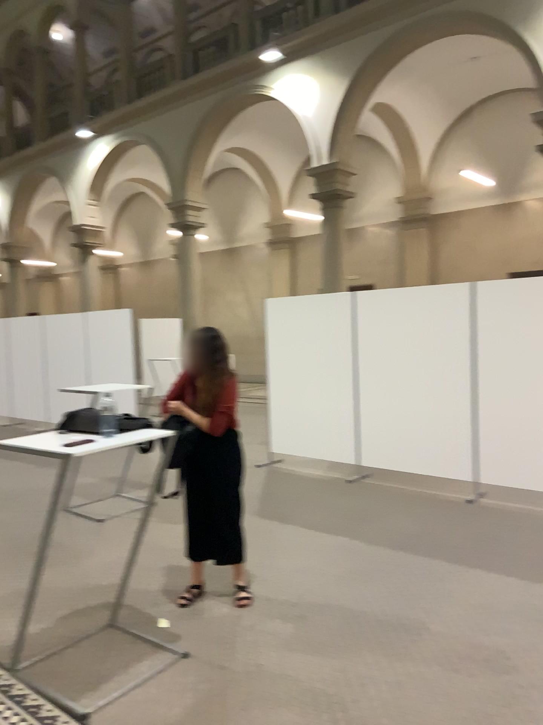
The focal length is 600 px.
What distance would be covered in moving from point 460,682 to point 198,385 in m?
1.92

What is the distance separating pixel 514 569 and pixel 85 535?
305 centimetres

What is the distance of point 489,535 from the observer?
14.4 feet

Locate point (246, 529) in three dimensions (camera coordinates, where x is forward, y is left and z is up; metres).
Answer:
(4.62, 0.19, -1.34)

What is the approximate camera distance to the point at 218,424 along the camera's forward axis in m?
3.31

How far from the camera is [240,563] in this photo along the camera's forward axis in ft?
11.6

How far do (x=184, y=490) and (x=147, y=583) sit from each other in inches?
29.0

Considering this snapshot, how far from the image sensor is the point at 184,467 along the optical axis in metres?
3.37

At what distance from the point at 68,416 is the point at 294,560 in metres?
1.86

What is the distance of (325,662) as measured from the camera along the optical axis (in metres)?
2.80

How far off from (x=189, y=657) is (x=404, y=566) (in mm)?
1594

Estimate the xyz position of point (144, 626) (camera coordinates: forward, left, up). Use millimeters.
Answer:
(3178, 663, -1426)

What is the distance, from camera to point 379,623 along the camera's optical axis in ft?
10.4

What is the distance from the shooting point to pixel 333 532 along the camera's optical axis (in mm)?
4512

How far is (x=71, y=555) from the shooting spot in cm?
420

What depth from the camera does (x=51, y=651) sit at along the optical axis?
2.96 meters

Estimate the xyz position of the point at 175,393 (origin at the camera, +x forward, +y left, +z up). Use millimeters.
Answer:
(3490, 549, -226)
